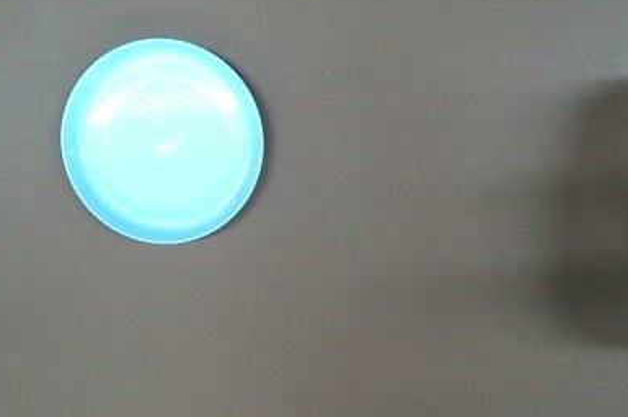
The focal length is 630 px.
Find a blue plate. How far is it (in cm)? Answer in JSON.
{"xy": [163, 126], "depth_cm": 58.5}
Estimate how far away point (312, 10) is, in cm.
57.2
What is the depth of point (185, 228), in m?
0.594
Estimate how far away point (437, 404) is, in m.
0.627
